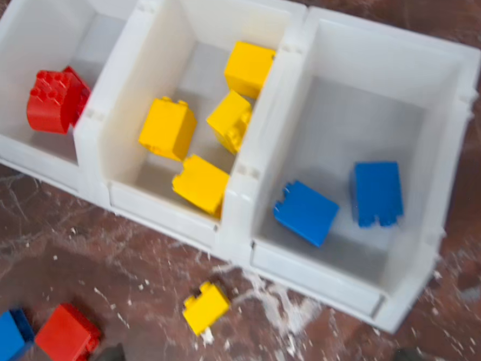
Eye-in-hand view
**Question:** Is the blue lego at pixel 304,209 too wide for the fingers, given they open to 80mm?
1. Yes 2. No
**Answer:** 2.

**Question:** Is the blue brick at pixel 376,200 narrow enough to go between the gripper's fingers at their full opening of 60mm?
1. Yes 2. No
**Answer:** 1.

**Question:** which way does the blue lego at pixel 304,209 need to move to get to the yellow brick at pixel 167,132? left or right?
1. left 2. right
**Answer:** 1.

**Question:** in this photo, which way does the blue brick at pixel 376,200 have to slide to end up at the yellow brick at pixel 167,132: right or left?
1. right 2. left
**Answer:** 2.

**Question:** Which direction in the image, down or up, should the yellow brick at pixel 167,132 be moved toward the blue lego at pixel 304,209?
1. down 2. up
**Answer:** 1.

**Question:** To put the yellow brick at pixel 167,132 at the blue brick at pixel 376,200, which way in the frame must it move? Select up or down.
1. up 2. down
**Answer:** 2.

